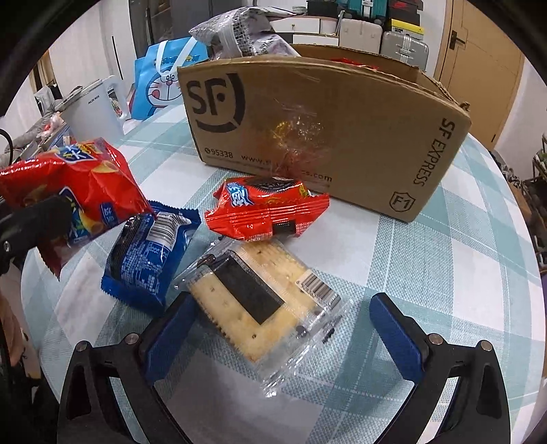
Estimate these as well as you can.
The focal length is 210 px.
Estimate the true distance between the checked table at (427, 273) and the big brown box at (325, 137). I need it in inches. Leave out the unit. 5.2
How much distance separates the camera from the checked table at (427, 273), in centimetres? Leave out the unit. 13.8
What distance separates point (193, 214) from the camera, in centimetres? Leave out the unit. 14.3
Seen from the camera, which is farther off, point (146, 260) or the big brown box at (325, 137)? big brown box at (325, 137)
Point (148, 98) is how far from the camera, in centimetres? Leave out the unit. 41.4
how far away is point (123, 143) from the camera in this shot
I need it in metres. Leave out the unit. 0.256
